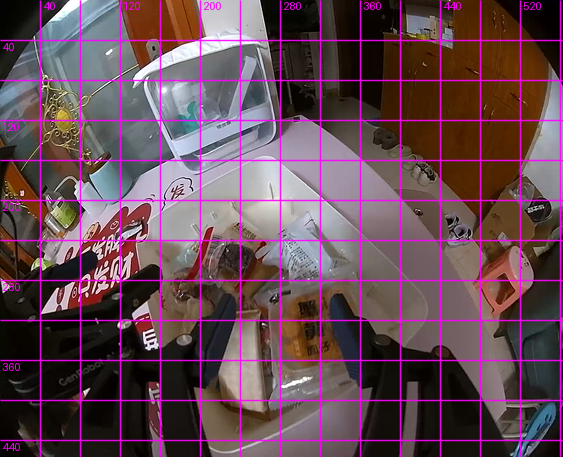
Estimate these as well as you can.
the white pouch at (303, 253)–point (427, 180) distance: 157 cm
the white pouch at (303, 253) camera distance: 24 cm
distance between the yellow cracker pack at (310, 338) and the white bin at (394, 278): 10 cm
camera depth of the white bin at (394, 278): 19 cm
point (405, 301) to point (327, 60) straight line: 319 cm
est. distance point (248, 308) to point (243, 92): 42 cm
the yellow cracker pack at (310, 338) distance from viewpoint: 17 cm
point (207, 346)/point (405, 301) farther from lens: point (405, 301)
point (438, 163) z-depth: 130 cm
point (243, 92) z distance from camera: 37 cm
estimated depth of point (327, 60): 209 cm
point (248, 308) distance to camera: 21 cm
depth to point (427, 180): 130 cm
